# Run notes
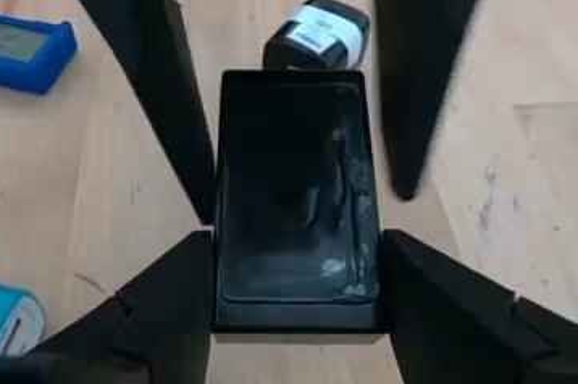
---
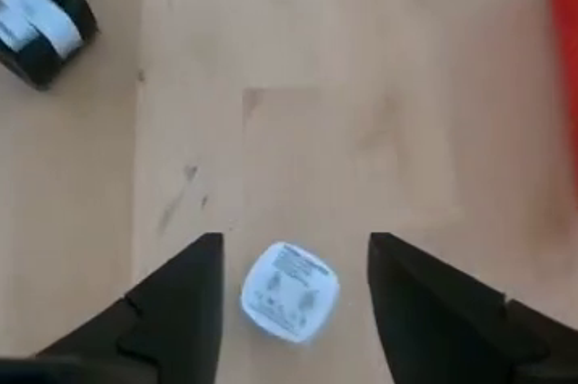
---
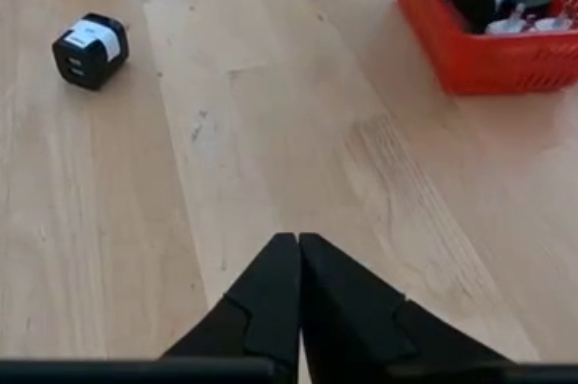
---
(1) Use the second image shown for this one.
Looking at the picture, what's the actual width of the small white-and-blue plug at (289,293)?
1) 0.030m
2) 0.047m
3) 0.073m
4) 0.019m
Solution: 1
